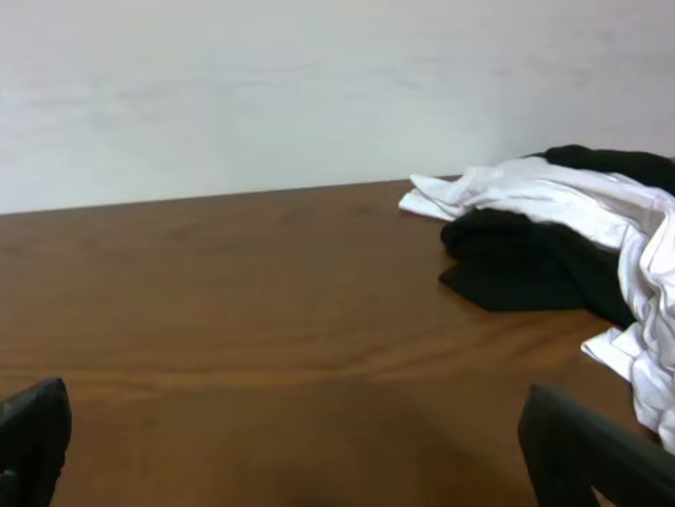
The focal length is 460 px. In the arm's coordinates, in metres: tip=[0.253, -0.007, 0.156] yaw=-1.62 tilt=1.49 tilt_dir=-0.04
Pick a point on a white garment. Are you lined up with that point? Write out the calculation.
White garment: at (665, 261)
Spot straight below the gripper: below the image
Error right in the image ≈ 0.242 m
Error up in the image ≈ 0.206 m
Image right, in the arm's axes = (cos(yaw), sin(yaw)) = (cos(-1.62), sin(-1.62)) = (-0.049, -0.999)
Image up, in the arm's axes = (-sin(yaw), cos(yaw)) = (0.999, -0.049)
Move = error right × image right + error up × image up = 0.242 × (-0.049, -0.999) + 0.206 × (0.999, -0.049) = (0.194, -0.252) m
New position = tip + move = (0.253, -0.007) + (0.194, -0.252) = (0.447, -0.259) m
Distance to move = √(0.194² + (-0.252)²) = 0.318 m
Lined up (within 0.02 m)? 0.318 ≥ 0.02, so no
